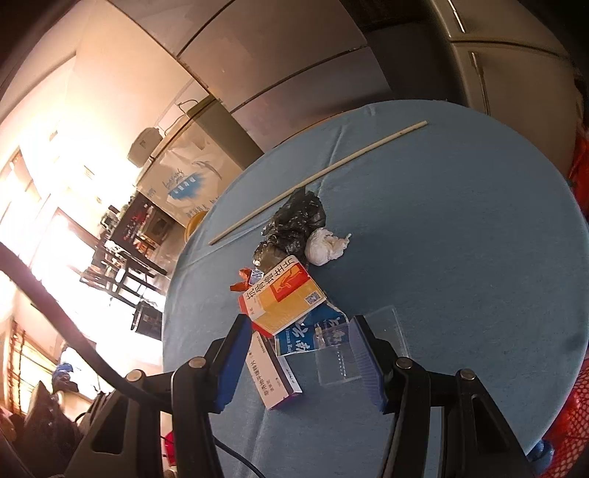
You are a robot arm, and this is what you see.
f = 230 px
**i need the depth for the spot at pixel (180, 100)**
Approximately 129 centimeters.

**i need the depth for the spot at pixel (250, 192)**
Approximately 57 centimeters.

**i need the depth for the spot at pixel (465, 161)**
Approximately 26 centimeters.

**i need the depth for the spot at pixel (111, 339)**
Approximately 250 centimeters.

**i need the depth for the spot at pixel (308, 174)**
Approximately 46 centimeters.

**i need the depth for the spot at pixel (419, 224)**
Approximately 26 centimeters.

